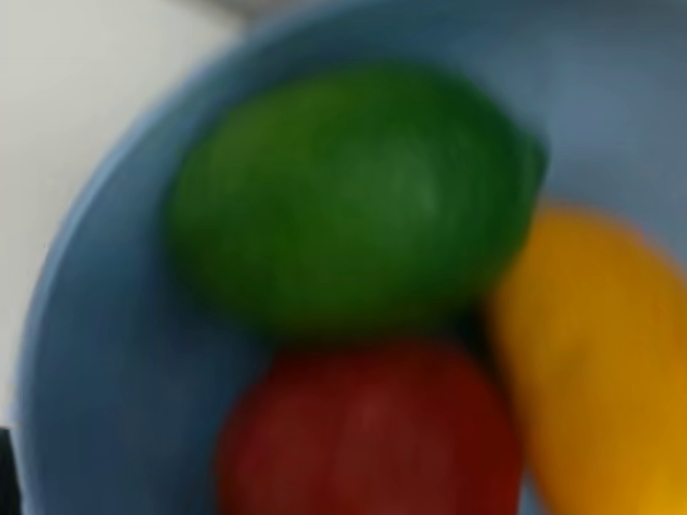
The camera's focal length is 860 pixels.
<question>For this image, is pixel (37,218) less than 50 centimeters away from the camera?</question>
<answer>Yes</answer>
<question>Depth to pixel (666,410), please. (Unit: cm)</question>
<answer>17.4</answer>
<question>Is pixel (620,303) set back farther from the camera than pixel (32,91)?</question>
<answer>No</answer>
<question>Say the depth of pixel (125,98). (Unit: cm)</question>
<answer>28.5</answer>
